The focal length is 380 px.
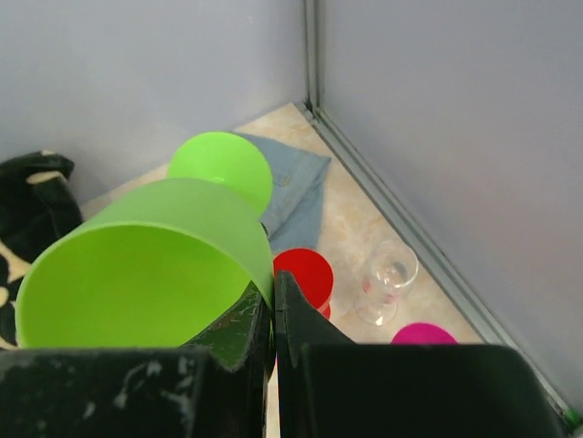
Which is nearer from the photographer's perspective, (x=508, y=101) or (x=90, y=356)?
(x=90, y=356)

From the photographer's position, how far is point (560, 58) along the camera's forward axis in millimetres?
340

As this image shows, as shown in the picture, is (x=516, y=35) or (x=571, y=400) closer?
(x=516, y=35)

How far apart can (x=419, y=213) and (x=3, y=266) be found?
0.637 meters

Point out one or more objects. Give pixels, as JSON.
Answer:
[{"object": "clear glass", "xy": [386, 275]}, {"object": "green wine glass", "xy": [143, 271]}]

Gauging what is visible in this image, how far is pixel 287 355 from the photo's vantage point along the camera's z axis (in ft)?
0.224

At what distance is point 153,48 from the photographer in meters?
0.589

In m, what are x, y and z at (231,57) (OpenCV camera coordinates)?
(-0.107, -0.288, 0.670)

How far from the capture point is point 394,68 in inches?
21.94

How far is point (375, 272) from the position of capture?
17.46 inches

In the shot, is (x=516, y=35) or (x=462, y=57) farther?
(x=462, y=57)

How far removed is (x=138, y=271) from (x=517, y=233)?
1.596 ft

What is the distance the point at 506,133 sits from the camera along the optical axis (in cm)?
43.1

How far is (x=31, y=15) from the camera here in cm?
48.0

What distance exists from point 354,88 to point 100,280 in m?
0.626

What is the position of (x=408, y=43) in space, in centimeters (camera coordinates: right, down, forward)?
(15.7, -23.3, 50.4)

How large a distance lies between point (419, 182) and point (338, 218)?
5.95 inches

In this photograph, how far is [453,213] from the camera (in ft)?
1.949
